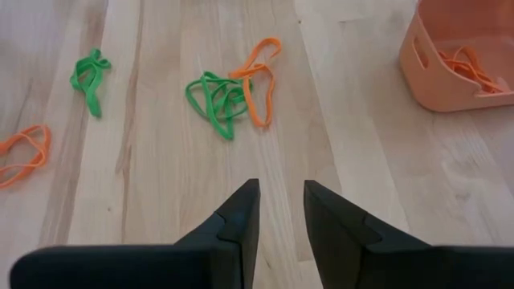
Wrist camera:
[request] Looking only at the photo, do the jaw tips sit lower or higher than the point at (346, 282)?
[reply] The jaw tips are higher in the photo.
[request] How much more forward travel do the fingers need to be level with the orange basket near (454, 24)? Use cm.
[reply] That'd be 19.3 centimetres.
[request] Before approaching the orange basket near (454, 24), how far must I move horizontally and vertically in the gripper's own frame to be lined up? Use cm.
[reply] Move the gripper 18.9 centimetres to the right and 7.9 centimetres up.
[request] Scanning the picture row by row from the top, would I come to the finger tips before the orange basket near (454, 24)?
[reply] No.
